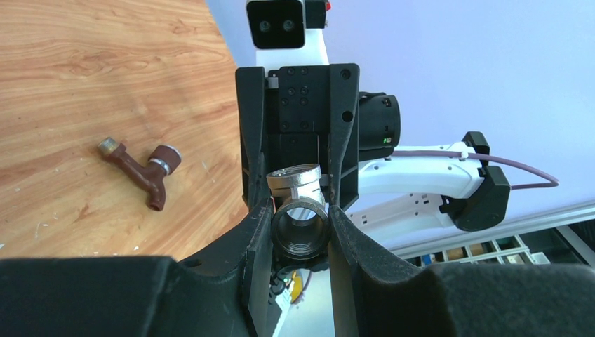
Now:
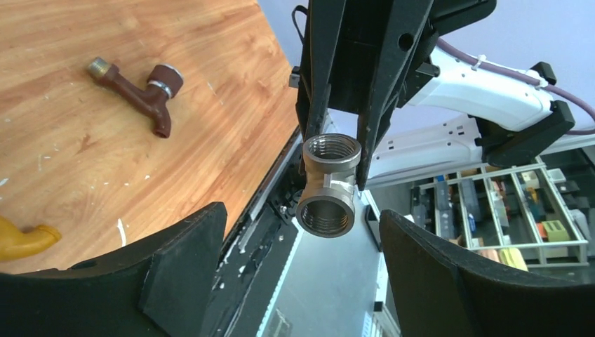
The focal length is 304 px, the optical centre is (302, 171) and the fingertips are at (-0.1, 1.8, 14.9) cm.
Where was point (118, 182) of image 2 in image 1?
[107, 251]
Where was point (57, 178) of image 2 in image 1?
[51, 246]
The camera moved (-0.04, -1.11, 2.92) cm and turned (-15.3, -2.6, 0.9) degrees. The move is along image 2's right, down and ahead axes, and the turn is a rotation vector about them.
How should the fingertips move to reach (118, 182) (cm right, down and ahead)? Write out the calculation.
Same point in image 1: (107, 251)
Lens distortion: small
With the camera's turn undone = (107, 251) rotated by (15.3, 2.6, -0.9) degrees = (133, 170)
Shift in x = 133 - 118 = 15 px
Pixels from centre = 133 - 302 = -169 px
Depth = (focal length · move right - pixels from centre · move ahead) / shift = (304 · (-0.04) - (-169) · 2.92) / 15 = (-12.16 - (-493.48)) / 15 = 481.32 / 15 = 32.1 cm
Right of the camera ≈ -19.7 cm
Down from the camera ≈ 1.1 cm
Offset = (right, down, depth) - fingertips = (-19.7, 1.1, 32.1) - (-0.1, 1.8, 14.9) = (-19.6, -0.7, 17.2) cm
Is that point where the fingertips would close? no
